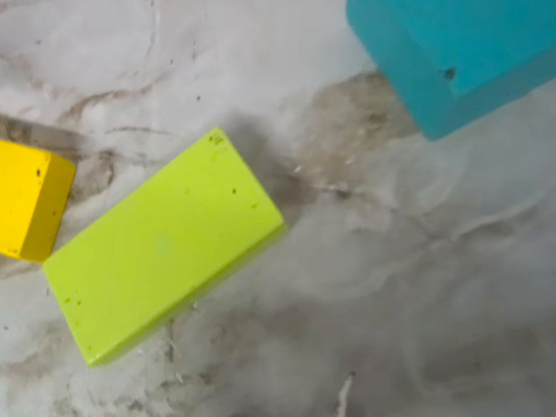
dist the point at (354, 99) to the point at (381, 114)? [millimetres] Reply in plain English.
=> The actual distance between the point at (354, 99) and the point at (381, 114) is close to 8 mm.
Estimate the real-world distance between the point at (456, 323) and the point at (524, 233). [millimetres] Reply in plain English.
=> Going straight from the point at (456, 323) to the point at (524, 233) covers 25 mm.
Tell me how far into the scene the point at (354, 99) sits, measured from the camera. [millimetres] Reply in plain English.
=> The picture puts the point at (354, 99) at a depth of 137 mm.
Quick one: the point at (456, 323) or the point at (78, 69), which is farther out from the camera? Reply in plain English.
=> When the point at (78, 69) and the point at (456, 323) are compared by camera distance, the farther is the point at (78, 69).
Where along the depth axis is the point at (381, 114), counting from the camera? [millimetres] Reply in plain English.
=> The distance from the camera to the point at (381, 114) is 135 mm.
Tell me the distance from the viewpoint to the point at (146, 174). [millimetres] Reply in plain English.
=> Judging by eye, the point at (146, 174) is 138 mm from the camera.
